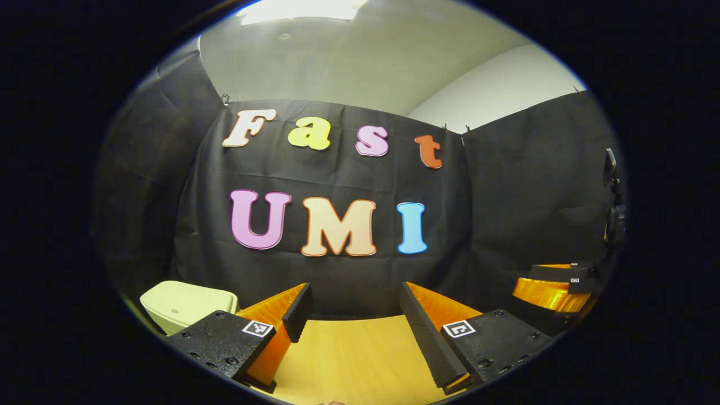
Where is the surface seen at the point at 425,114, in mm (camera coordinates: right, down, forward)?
(742, -1157, 1680)

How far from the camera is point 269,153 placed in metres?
0.754

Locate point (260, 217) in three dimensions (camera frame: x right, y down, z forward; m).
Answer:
(-0.435, 0.067, 0.687)

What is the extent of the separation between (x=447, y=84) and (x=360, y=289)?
7.515 ft

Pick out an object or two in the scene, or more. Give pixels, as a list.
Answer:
- desktop (348, 354)
- pale green garbage bin (180, 304)

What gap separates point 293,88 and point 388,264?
88.41 inches

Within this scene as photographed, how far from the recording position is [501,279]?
0.611 m

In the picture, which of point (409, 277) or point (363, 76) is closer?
point (409, 277)

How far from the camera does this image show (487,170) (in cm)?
83.1

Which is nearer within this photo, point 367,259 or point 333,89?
point 367,259

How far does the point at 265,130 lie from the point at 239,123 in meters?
0.202

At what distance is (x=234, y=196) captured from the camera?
2.191 ft

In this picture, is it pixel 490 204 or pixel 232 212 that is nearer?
pixel 232 212

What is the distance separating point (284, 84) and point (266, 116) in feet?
4.284

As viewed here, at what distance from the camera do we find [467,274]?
2.377ft

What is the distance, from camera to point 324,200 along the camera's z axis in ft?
2.526

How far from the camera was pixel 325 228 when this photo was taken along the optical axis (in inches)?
29.32

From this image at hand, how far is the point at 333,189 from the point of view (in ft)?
2.621
